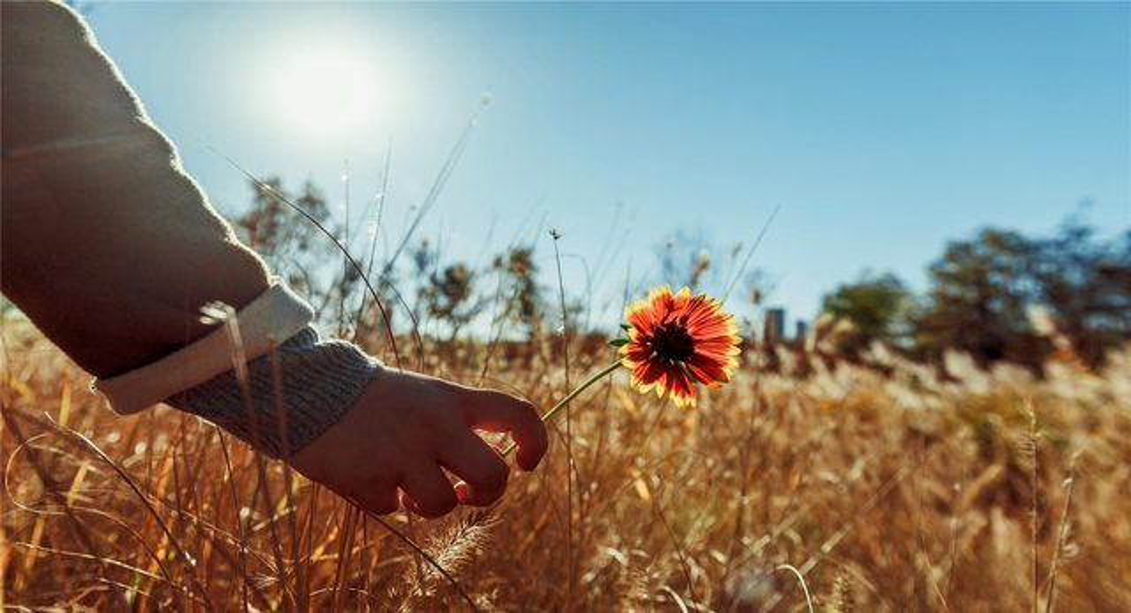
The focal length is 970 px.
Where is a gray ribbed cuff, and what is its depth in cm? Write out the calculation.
Position in the image: (299, 401)
Opposite edges: (166, 403), (380, 364)
Apparent span = sqrt((380 - 166)**2 + (403 - 364)**2) = 218 px
Real span ~ 9.1 cm
Distance = focal length * real span / apparent span = 970 * 9.1 / 218 = 40.5 cm
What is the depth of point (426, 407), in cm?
39.0
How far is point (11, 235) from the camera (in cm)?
38.5
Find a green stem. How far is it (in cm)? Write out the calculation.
Position in the image: (569, 400)
Opposite edges: (502, 454), (619, 361)
Apparent span = sqrt((619 - 502)**2 + (454 - 361)**2) = 149 px
Real span ~ 6.0 cm
Distance = focal length * real span / apparent span = 970 * 6.0 / 149 = 39.1 cm
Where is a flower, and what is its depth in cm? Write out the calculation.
Position in the image: (679, 343)
Opposite edges: (624, 341), (737, 348)
Apparent span = sqrt((737 - 624)**2 + (348 - 341)**2) = 113 px
Real span ~ 5.1 cm
Distance = focal length * real span / apparent span = 970 * 5.1 / 113 = 43.8 cm
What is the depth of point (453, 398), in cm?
39.7
